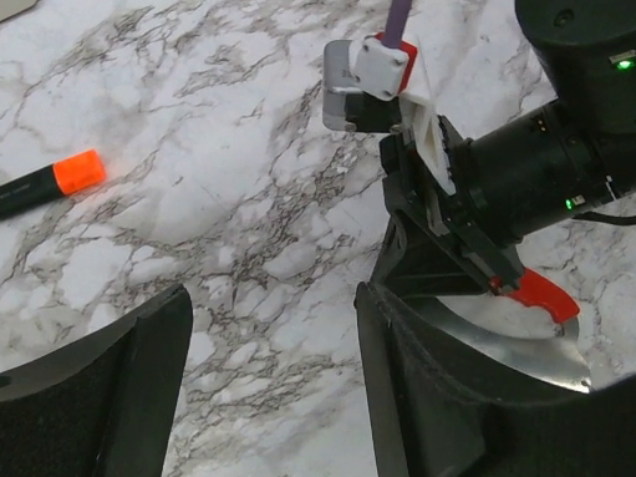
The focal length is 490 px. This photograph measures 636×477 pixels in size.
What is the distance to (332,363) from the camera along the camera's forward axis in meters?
0.33

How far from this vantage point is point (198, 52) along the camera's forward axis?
414 millimetres

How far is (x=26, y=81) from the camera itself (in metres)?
0.40

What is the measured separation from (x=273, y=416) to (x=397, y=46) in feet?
0.79

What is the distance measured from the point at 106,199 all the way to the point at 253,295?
137 millimetres

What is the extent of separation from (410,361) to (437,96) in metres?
0.36

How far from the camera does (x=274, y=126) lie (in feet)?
1.29

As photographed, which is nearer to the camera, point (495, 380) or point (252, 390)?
point (495, 380)

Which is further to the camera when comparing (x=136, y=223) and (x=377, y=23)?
(x=377, y=23)

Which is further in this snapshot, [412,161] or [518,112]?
[518,112]

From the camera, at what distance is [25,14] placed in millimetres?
421

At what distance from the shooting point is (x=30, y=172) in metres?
0.37

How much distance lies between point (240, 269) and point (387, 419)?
256 millimetres

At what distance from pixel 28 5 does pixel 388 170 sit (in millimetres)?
379

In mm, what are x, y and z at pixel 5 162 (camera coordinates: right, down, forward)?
(-247, -60, 372)

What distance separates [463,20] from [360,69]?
0.999 ft

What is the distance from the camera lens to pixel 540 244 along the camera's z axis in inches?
14.59

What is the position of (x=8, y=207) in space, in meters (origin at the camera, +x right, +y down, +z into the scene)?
(-0.229, -0.023, 0.347)

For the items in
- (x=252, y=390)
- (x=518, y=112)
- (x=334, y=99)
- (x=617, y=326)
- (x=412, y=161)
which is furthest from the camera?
(x=518, y=112)

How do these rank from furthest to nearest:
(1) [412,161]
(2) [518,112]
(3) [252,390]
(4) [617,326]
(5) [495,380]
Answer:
1. (2) [518,112]
2. (4) [617,326]
3. (3) [252,390]
4. (1) [412,161]
5. (5) [495,380]

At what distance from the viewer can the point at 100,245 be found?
0.35 meters

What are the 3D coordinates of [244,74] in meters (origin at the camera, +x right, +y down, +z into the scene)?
(-0.062, -0.139, 0.409)

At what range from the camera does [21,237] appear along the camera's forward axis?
0.35 m
